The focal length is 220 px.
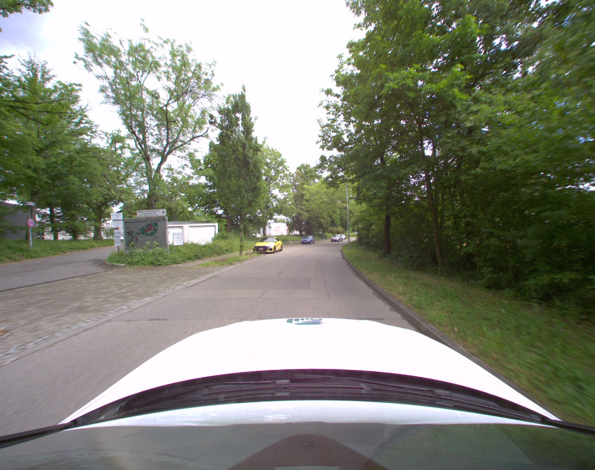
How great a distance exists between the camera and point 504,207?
4755 millimetres

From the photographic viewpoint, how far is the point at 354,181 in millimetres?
8261

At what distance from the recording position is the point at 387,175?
7266 mm

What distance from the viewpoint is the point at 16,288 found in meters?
7.33

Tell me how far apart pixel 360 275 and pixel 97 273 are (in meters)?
11.5

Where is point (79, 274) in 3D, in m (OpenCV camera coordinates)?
(-9.99, 1.80, 9.99)

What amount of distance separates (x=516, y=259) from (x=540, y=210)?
1.17m

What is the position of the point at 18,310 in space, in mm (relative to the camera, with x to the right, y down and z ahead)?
(-6193, 1653, 4866)

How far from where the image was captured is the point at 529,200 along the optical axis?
4250 mm

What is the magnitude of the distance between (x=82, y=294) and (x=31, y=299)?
99cm

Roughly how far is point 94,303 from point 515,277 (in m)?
9.84

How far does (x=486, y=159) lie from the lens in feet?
15.7

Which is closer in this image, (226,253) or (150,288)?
(150,288)

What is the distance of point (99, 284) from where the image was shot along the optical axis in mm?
7599

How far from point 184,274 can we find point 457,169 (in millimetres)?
10423

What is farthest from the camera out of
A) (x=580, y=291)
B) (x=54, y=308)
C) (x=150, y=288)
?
(x=150, y=288)

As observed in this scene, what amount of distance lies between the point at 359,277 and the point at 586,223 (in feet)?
17.3

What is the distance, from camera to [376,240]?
1724 cm

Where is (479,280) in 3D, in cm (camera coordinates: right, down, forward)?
(443, 114, 553)

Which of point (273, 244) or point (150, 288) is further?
point (273, 244)

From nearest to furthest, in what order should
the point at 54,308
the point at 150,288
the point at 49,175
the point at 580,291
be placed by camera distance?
the point at 580,291
the point at 54,308
the point at 150,288
the point at 49,175

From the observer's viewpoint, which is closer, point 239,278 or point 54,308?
point 54,308

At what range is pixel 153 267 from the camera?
11.6 meters
